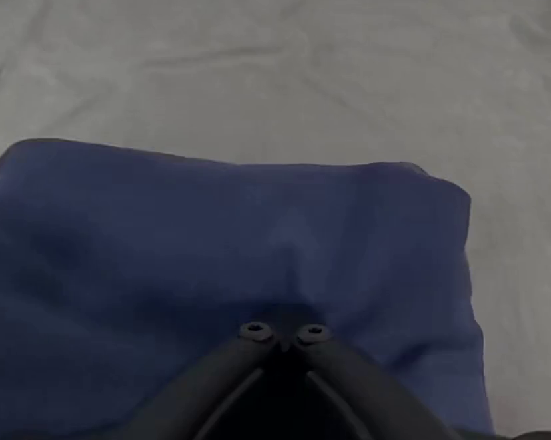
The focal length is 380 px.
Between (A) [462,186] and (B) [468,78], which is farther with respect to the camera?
(B) [468,78]

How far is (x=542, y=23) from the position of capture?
241 mm

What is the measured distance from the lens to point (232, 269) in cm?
11.5

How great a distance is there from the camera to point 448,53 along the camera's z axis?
0.764 ft

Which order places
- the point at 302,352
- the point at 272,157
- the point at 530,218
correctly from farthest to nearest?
the point at 272,157, the point at 530,218, the point at 302,352

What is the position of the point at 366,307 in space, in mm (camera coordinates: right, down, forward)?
(26, 26, 107)

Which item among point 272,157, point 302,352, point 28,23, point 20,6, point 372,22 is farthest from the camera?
point 20,6

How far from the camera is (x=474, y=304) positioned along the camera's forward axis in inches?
5.30

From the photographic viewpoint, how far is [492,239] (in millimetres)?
147

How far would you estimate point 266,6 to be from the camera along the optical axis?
12.42 inches

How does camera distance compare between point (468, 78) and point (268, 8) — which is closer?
point (468, 78)

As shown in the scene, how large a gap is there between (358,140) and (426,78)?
7.6 centimetres

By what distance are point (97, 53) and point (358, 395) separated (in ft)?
1.150

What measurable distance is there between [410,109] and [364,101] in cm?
2.8

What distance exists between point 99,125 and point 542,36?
34.4 centimetres

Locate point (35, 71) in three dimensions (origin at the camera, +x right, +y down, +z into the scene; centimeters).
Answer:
(-24.1, -13.5, 30.6)

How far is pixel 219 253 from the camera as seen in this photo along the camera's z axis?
116 mm

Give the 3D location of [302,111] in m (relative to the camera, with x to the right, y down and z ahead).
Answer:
(0.016, -0.063, 0.213)

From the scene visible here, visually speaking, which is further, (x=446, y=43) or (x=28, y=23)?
(x=28, y=23)

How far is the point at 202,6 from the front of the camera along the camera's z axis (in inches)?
13.39

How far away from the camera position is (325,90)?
8.77 inches

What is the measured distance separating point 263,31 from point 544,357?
290 millimetres

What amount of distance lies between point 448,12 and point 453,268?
27.0 cm
